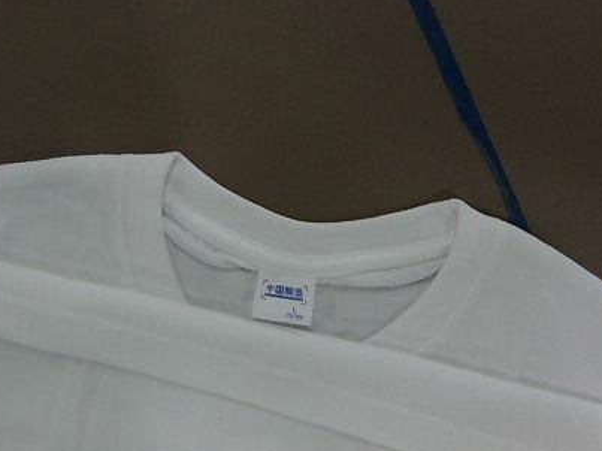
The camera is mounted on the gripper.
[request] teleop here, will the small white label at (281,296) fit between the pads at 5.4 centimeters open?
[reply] yes
